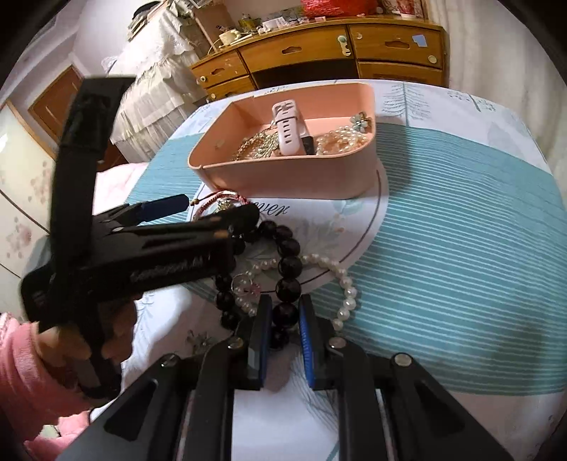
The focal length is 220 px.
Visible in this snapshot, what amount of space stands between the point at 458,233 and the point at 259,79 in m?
1.06

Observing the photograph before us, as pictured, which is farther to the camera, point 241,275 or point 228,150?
point 228,150

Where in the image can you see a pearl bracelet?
(350,292)

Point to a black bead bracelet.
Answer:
(289, 262)

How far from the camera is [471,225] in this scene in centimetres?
11.8

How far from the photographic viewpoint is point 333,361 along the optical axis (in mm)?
71

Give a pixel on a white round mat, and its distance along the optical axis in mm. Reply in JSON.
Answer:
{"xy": [368, 227], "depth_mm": 148}

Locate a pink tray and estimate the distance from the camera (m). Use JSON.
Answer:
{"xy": [283, 179], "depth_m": 0.162}

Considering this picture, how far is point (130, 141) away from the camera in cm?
143.5

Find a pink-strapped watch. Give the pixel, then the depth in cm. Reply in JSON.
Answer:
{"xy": [289, 124], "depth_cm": 15.1}

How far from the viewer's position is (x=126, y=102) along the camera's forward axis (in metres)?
1.05

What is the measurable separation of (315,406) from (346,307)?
0.07m

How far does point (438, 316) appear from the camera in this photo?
0.10m

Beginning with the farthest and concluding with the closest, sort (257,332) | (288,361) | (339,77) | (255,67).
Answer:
(255,67), (339,77), (288,361), (257,332)

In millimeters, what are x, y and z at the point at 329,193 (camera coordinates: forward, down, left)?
(163, -39, -35)

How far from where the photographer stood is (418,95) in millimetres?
201

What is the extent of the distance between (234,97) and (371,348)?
0.48 metres

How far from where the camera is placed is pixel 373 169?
15.2cm

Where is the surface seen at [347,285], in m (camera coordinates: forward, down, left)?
(0.132, 0.026, -0.040)

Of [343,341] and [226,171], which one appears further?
[226,171]

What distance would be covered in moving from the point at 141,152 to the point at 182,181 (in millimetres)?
1859

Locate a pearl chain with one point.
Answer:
(340, 141)

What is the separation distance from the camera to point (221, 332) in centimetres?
14.9
